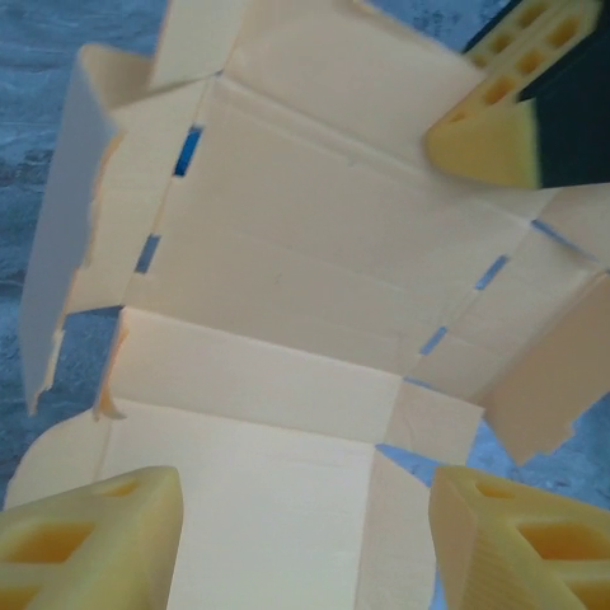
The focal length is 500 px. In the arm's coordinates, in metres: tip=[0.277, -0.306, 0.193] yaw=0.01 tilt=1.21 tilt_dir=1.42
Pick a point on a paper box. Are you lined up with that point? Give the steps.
Paper box: pixel (336, 299)
Spot straight below the gripper: below the picture
Gap right in the picture ~ 0.037 m
Gap up in the picture ~ 0.108 m
Picture right, in the arm's axes = (cos(yaw), sin(yaw)) = (cos(0.01), sin(0.01)) = (1.000, 0.010)
Picture up, in the arm's axes = (-sin(yaw), cos(yaw)) = (-0.010, 1.000)
Move = gap right * picture right + gap up * picture up = 0.037 * (1.000, 0.010) + 0.108 * (-0.010, 1.000) = (0.036, 0.108) m
Target = tip + move = (0.277, -0.306) + (0.036, 0.108) = (0.313, -0.198) m
Distance to move = sqrt(0.036**2 + 0.108**2) = 0.114 m
Lined up (within 0.02 m)? 0.114 >= 0.02, so no
